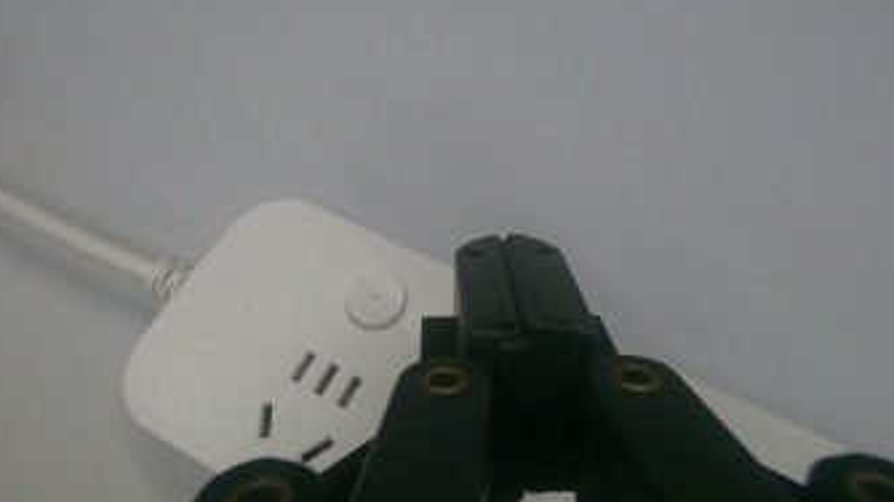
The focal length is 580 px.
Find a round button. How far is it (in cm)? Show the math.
Pixel: (374, 295)
Edges: (345, 300), (404, 300)
Apparent size = 404 - 345 = 59 px
Physical size ≈ 1.4 cm
Depth = focal length · physical size / apparent size = 580 · 1.4 / 59 = 13.8 cm
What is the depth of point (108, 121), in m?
0.21
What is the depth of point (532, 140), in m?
0.20
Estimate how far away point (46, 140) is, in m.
0.21
